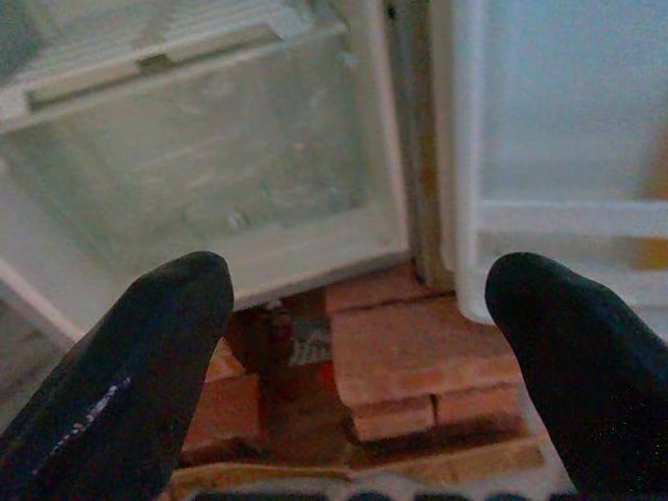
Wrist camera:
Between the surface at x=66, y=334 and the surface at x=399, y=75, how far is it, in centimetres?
Around 44.0 cm.
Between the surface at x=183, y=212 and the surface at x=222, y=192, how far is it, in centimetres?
Around 5.6 cm.
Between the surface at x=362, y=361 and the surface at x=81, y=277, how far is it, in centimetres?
Around 33.6 cm.
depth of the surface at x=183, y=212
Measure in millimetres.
Around 517 mm.
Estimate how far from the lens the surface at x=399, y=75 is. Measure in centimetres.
Around 32.0 cm.
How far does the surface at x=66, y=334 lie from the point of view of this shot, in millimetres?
Around 470 mm.
